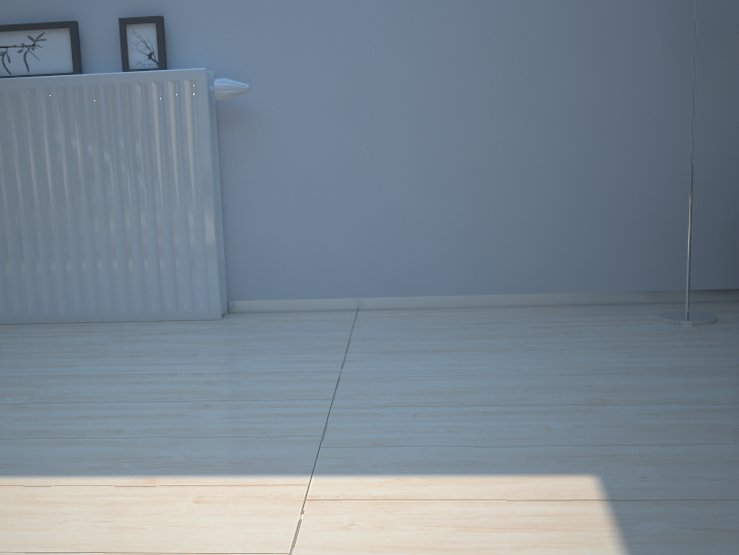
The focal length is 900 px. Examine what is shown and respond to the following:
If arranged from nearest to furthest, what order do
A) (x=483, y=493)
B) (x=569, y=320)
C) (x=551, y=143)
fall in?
1. (x=483, y=493)
2. (x=569, y=320)
3. (x=551, y=143)

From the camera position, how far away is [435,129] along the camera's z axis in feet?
9.54

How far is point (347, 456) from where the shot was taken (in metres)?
1.58

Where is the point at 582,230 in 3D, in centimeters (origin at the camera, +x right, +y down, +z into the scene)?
(68, -15, 294)

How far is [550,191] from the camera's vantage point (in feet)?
9.59

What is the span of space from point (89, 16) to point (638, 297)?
1998 mm

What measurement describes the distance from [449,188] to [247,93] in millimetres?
725

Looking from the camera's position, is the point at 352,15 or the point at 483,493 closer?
the point at 483,493

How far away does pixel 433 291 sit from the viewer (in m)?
2.98

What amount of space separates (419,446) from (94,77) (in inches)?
69.9

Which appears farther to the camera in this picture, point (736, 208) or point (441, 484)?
point (736, 208)

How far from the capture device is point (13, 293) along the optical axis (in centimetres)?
291

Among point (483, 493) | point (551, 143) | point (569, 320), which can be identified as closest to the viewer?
point (483, 493)

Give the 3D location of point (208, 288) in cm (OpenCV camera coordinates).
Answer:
(-52, 3, 288)

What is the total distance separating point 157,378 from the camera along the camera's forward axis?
7.10 ft

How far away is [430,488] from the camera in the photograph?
1.43 m

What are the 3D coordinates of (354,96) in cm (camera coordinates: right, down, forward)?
(-5, -58, 290)

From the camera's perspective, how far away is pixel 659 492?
139 centimetres

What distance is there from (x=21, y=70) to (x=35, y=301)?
2.48ft

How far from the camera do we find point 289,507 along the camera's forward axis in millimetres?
1358

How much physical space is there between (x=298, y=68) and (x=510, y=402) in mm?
1467

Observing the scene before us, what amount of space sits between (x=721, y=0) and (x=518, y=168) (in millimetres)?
772
